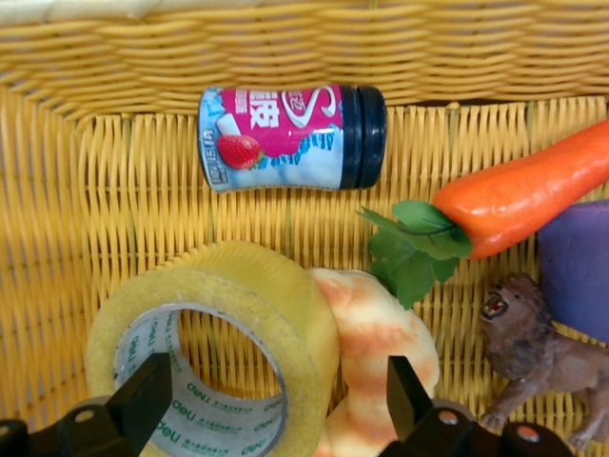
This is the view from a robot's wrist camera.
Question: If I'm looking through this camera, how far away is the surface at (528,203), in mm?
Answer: 169 millimeters.

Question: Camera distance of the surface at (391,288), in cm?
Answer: 19.4 centimeters.

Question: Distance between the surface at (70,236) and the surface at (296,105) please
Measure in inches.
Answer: 5.7 inches.

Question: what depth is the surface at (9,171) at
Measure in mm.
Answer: 170 millimeters.

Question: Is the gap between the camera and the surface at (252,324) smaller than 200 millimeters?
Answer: Yes.

